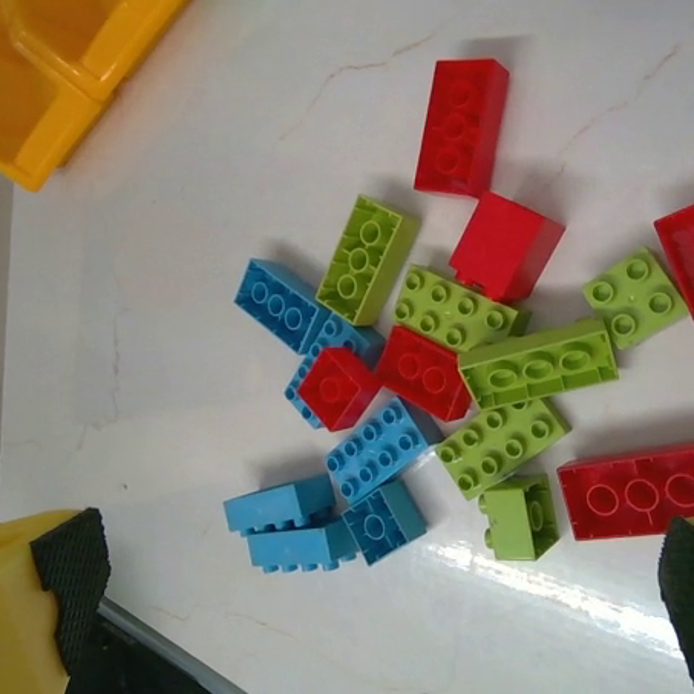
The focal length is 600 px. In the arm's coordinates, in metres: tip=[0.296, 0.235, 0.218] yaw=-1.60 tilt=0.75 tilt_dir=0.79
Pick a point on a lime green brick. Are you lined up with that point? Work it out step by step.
Lime green brick: pixel (635, 296)
Spot straight below the gripper: (645, 411)
Offset right in the image ≈ 0.000 m
Offset up in the image ≈ 0.049 m
Image right, in the arm's axes = (cos(yaw), sin(yaw)) = (cos(-1.60), sin(-1.60)) = (-0.029, -1.000)
Image up, in the arm's axes = (-sin(yaw), cos(yaw)) = (1.000, -0.029)
Move = offset right * image right + offset up * image up = 0.000 * (-0.029, -1.000) + 0.049 * (1.000, -0.029) = (0.049, -0.001) m
Goal = tip + move = (0.296, 0.235) + (0.049, -0.001) = (0.345, 0.234) m
Length of the move = sqrt(0.049^2 + (-0.001)^2) = 0.049 m
Lined up (within 0.02 m)? 0.049 >= 0.02, so no
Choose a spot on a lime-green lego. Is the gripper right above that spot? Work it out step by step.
Lime-green lego: pixel (380, 233)
Spot straight below the gripper: (645, 411)
Offset right in the image ≈ -0.127 m
Offset up in the image ≈ 0.086 m
Image right, in the arm's axes = (cos(yaw), sin(yaw)) = (cos(-1.60), sin(-1.60)) = (-0.029, -1.000)
Image up, in the arm's axes = (-sin(yaw), cos(yaw)) = (1.000, -0.029)
Move = offset right * image right + offset up * image up = -0.127 * (-0.029, -1.000) + 0.086 * (1.000, -0.029) = (0.090, 0.125) m
Goal = tip + move = (0.296, 0.235) + (0.090, 0.125) = (0.386, 0.360) m
Length of the move = sqrt(0.090^2 + 0.125^2) = 0.154 m
Lined up (within 0.02 m)? 0.154 >= 0.02, so no
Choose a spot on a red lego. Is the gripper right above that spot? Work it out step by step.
Red lego: pixel (468, 95)
Spot straight below the gripper: (645, 411)
Offset right in the image ≈ -0.075 m
Offset up in the image ≈ 0.149 m
Image right, in the arm's axes = (cos(yaw), sin(yaw)) = (cos(-1.60), sin(-1.60)) = (-0.029, -1.000)
Image up, in the arm's axes = (-sin(yaw), cos(yaw)) = (1.000, -0.029)
Move = offset right * image right + offset up * image up = -0.075 * (-0.029, -1.000) + 0.149 * (1.000, -0.029) = (0.151, 0.071) m
Goal = tip + move = (0.296, 0.235) + (0.151, 0.071) = (0.447, 0.306) m
Length of the move = sqrt(0.151^2 + 0.071^2) = 0.167 m
Lined up (within 0.02 m)? 0.167 >= 0.02, so no
